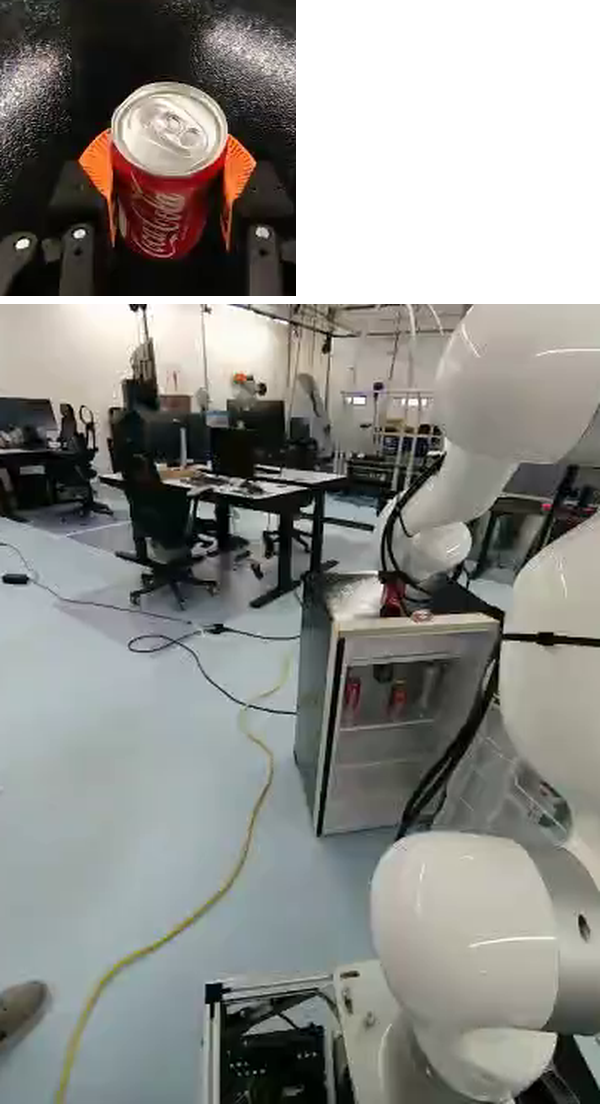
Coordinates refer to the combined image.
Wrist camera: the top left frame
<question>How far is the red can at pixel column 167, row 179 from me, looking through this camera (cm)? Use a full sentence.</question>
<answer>The camera is separated from the red can at pixel column 167, row 179 by 16.1 centimetres.</answer>
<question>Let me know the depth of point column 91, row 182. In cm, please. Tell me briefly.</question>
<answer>The depth of point column 91, row 182 is 15.7 centimetres.</answer>
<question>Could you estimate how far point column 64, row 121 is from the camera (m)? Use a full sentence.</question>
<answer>Point column 64, row 121 lies at roughly 0.305 metres from the camera.</answer>
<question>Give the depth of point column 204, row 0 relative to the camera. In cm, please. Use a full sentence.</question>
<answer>From the viewpoint of this photo, point column 204, row 0 is 38.2 centimetres away.</answer>
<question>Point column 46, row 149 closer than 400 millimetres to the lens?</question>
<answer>Yes.</answer>
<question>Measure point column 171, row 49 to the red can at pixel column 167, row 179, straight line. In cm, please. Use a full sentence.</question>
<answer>The vector from point column 171, row 49 to the red can at pixel column 167, row 179 has a length of 21.6 centimetres.</answer>
